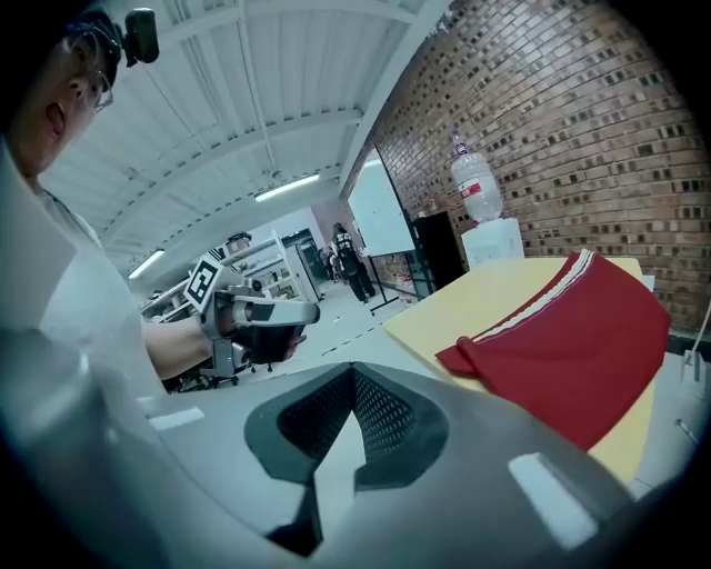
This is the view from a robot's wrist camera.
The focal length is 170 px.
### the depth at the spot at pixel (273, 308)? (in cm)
18.2 centimetres

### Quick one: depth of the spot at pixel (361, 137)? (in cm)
204.1 centimetres

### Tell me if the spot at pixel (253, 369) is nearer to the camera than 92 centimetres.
No

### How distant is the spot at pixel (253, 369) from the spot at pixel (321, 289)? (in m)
3.133 metres

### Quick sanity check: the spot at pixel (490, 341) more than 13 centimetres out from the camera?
Yes

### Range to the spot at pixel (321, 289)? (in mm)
4977 millimetres

